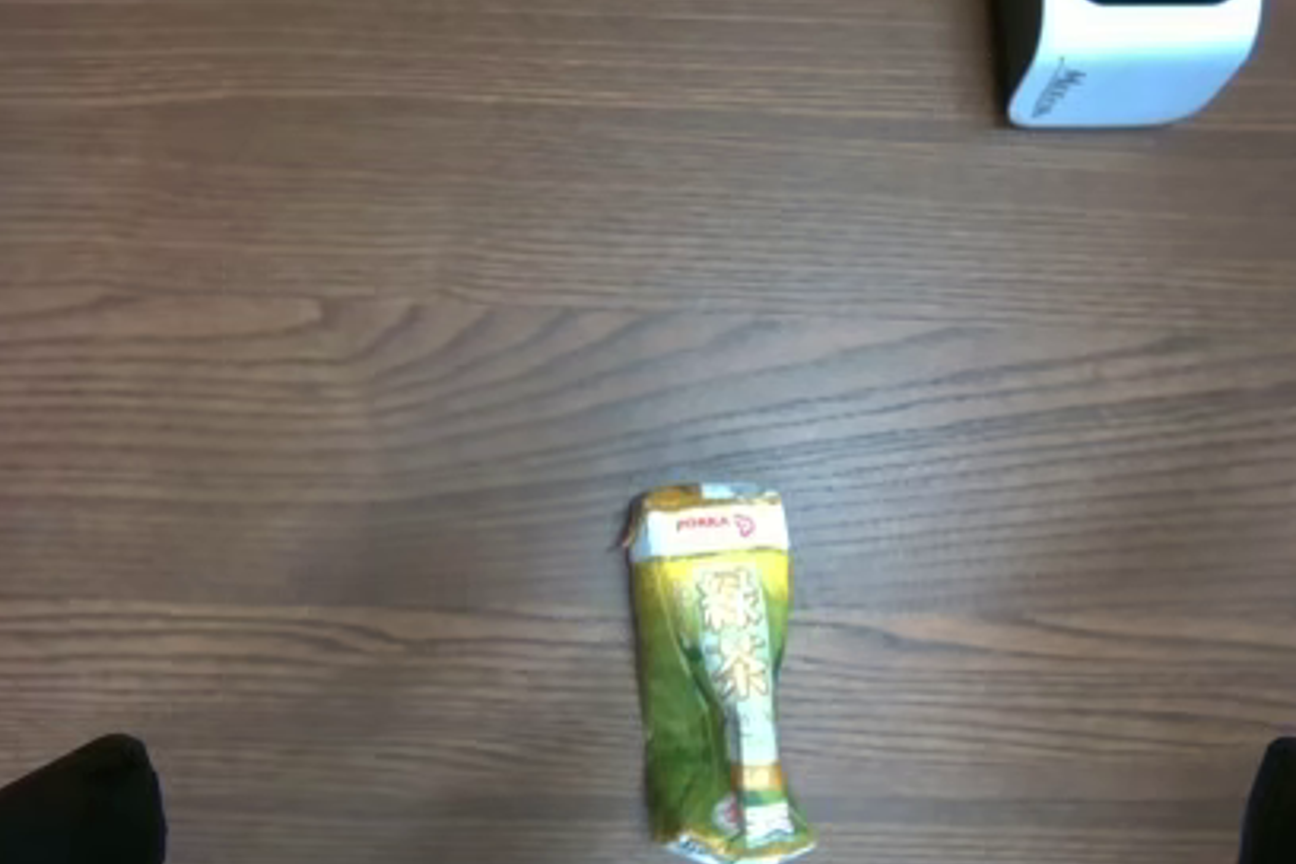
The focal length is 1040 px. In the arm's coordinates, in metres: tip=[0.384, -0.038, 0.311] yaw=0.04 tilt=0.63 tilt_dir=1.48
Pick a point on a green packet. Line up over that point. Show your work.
Green packet: at (713, 557)
Spot straight below the gripper: (609, 651)
Offset right in the image ~ 0.035 m
Offset up in the image ~ 0.036 m
Image right, in the arm's axes = (cos(yaw), sin(yaw)) = (cos(0.04), sin(0.04)) = (0.999, 0.040)
Image up, in the arm's axes = (-sin(yaw), cos(yaw)) = (-0.040, 0.999)
Move = offset right * image right + offset up * image up = 0.035 * (0.999, 0.040) + 0.036 * (-0.040, 0.999) = (0.034, 0.037) m
Target = tip + move = (0.384, -0.038) + (0.034, 0.037) = (0.418, -0.001) m
Distance to move = sqrt(0.034**2 + 0.037**2) = 0.050 m
Lined up already (within 0.02 m)? 0.050 >= 0.02, so no
